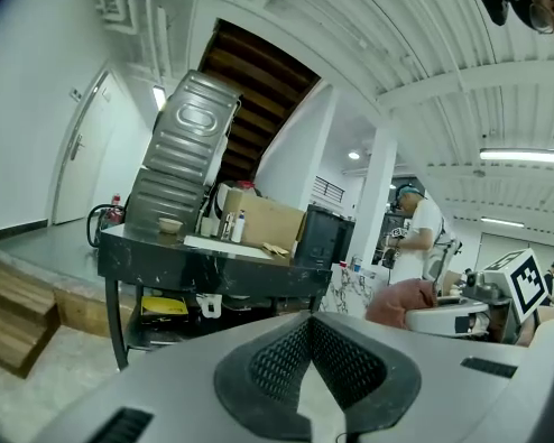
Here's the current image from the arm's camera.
1. I want to know how far the spot at pixel (193, 320) is from the camera. (Unit: centimeters) Leave out the unit.
86.9
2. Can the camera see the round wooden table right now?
no
